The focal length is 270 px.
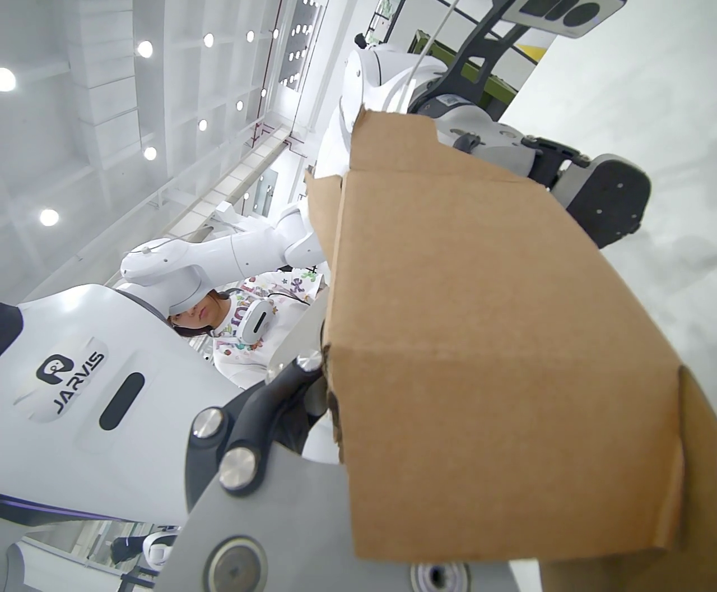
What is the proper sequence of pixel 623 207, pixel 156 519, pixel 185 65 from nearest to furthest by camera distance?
pixel 623 207
pixel 156 519
pixel 185 65

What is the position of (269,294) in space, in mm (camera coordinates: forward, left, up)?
(922, 291, -60)

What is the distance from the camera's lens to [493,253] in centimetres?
6.9

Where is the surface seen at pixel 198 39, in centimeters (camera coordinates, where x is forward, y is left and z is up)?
(396.2, 242.8, 369.8)

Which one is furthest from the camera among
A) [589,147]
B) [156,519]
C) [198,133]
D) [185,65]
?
[198,133]

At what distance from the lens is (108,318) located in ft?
1.099

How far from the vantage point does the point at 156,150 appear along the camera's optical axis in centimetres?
432.2

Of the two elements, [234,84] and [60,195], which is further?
[234,84]

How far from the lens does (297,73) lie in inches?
224.16

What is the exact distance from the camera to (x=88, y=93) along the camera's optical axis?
3193 millimetres

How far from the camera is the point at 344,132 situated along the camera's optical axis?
29.9 cm

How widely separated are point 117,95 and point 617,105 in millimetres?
5480

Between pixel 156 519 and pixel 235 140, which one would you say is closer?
pixel 156 519

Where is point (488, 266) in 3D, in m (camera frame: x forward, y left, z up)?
(0.065, -0.033, 0.003)

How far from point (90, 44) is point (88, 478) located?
505.8cm

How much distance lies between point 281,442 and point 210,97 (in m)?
6.263

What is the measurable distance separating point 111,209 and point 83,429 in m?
5.312

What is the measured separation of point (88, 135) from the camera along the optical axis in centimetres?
347.9

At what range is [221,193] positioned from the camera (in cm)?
545.1

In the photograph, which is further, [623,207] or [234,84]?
[234,84]

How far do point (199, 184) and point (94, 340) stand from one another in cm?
597.4

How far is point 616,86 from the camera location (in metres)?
0.258

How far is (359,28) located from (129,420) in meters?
6.388
